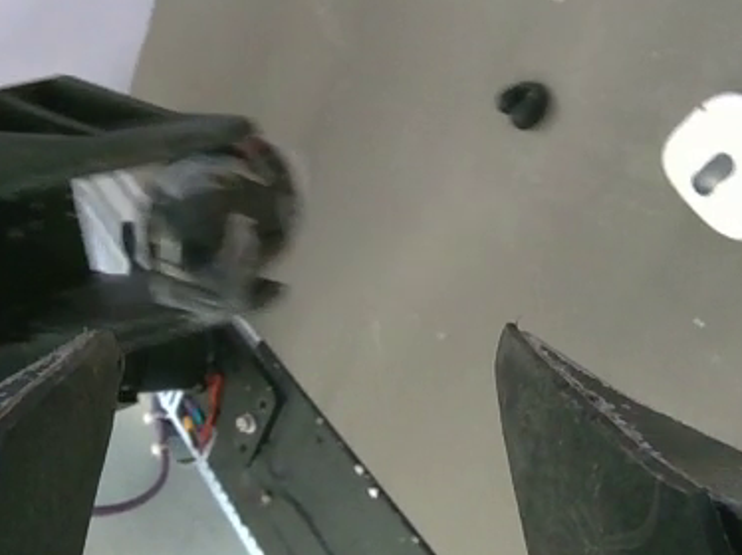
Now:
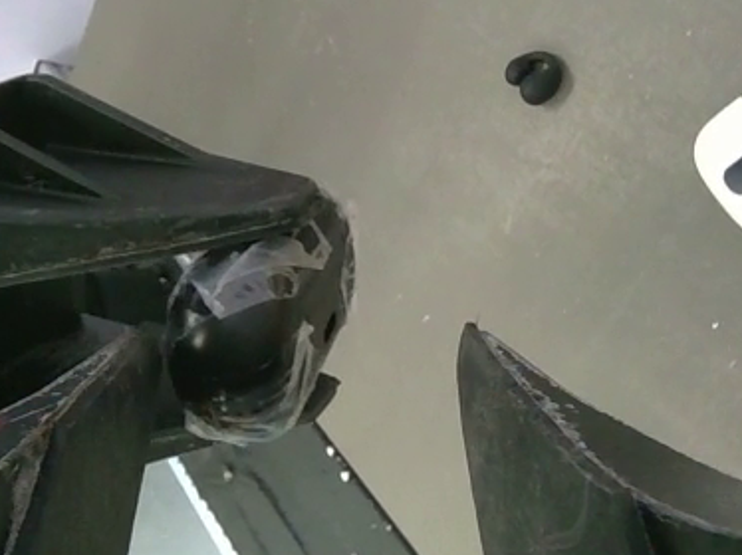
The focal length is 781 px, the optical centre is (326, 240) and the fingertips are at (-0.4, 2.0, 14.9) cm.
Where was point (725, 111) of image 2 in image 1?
[687, 121]
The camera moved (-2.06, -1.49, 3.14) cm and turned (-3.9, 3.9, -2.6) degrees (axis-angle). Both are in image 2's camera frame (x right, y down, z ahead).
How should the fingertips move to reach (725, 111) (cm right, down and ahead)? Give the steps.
Match in image 1: (687, 121)
Lens distortion: small
Without the rotation = (687, 121) rotated by (3.9, -3.9, 2.6) degrees = (634, 85)
Shift in x = 634 - 725 = -91 px
Pixels from centre = 634 - 326 = 308 px
Depth = (focal length · move right - pixels from centre · move ahead) / shift = (781 · (-2.06) - 308 · 3.14) / (-91) = (-1608.86 - 967.12) / (-91) = -2575.98 / (-91) = 28.3 cm
Right of the camera = (x - centre x) · depth / focal length = (725 - 326) · 28.3 / 781 = 14.5 cm
Down from the camera = (y - centre y) · depth / focal length = (111 - 240) · 28.3 / 781 = -4.7 cm
From the fingertips = (right, down, depth) - fingertips = (14.5, -4.7, 28.3) - (-0.4, 2.0, 14.9) = (14.9, -6.7, 13.4) cm
If I closed now, would that point be between the fingertips? no
